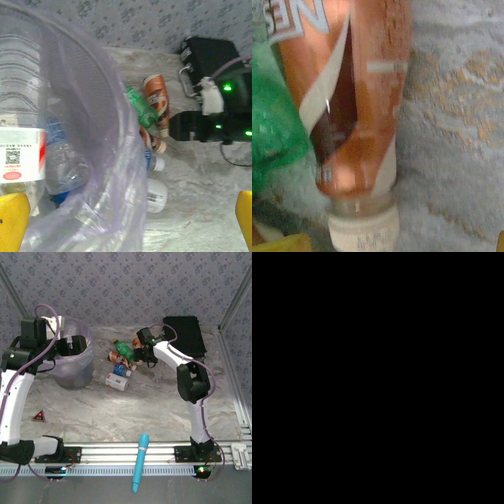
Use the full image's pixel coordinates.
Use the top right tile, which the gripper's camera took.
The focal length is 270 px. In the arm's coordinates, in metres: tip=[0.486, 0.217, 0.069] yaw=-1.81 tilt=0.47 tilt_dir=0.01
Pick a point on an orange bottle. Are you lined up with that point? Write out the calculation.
Orange bottle: at (353, 104)
Going straight down, the gripper lands at: (415, 213)
Offset right in the picture ≈ -0.017 m
Offset up in the picture ≈ 0.050 m
Picture right, in the arm's axes = (cos(yaw), sin(yaw)) = (cos(-1.81), sin(-1.81)) = (-0.237, -0.972)
Picture up, in the arm's axes = (-sin(yaw), cos(yaw)) = (0.972, -0.237)
Move = offset right × picture right + offset up × picture up = -0.017 × (-0.237, -0.972) + 0.050 × (0.972, -0.237) = (0.053, 0.005) m
New position = tip + move = (0.486, 0.217) + (0.053, 0.005) = (0.539, 0.222) m
Distance to move = √(0.053² + 0.005²) = 0.053 m
Lined up (within 0.02 m)? 0.053 ≥ 0.02, so no
